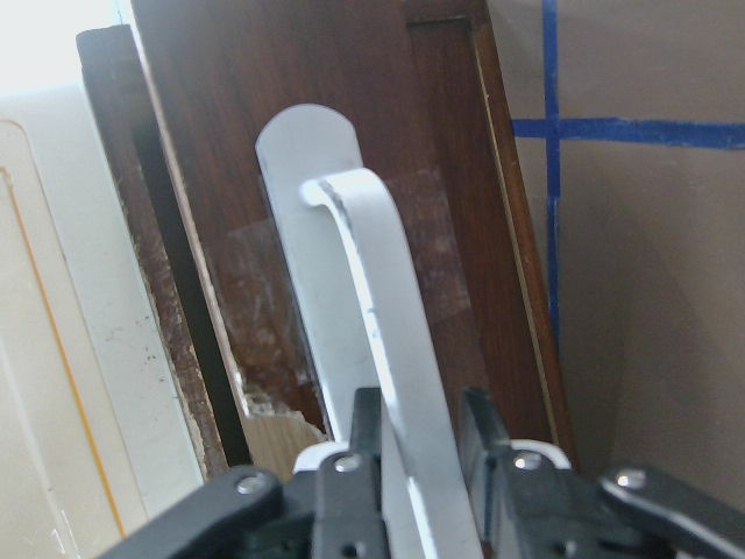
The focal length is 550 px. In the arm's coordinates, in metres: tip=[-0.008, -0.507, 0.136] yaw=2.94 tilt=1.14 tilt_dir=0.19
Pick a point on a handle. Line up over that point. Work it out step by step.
Handle: pixel (373, 339)
Spot straight below the gripper: (743, 287)
Offset right in the image: about 0.006 m (as if seen from straight overhead; perspective puts the point's pixel left of the landing spot)
Offset up in the image: about 0.037 m (as if seen from straight overhead; perspective puts the point's pixel below the landing spot)
Image right, in the arm's axes = (cos(yaw), sin(yaw)) = (cos(2.94), sin(2.94)) = (-0.980, 0.200)
Image up, in the arm's axes = (-sin(yaw), cos(yaw)) = (-0.200, -0.980)
Move = offset right * image right + offset up * image up = 0.006 * (-0.980, 0.200) + 0.037 * (-0.200, -0.980) = (-0.013, -0.035) m
New position = tip + move = (-0.008, -0.507) + (-0.013, -0.035) = (-0.021, -0.542) m
Length of the move = sqrt((-0.013)^2 + (-0.035)^2) = 0.037 m
Already lined up (within 0.02 m)? 0.037 >= 0.02, so no
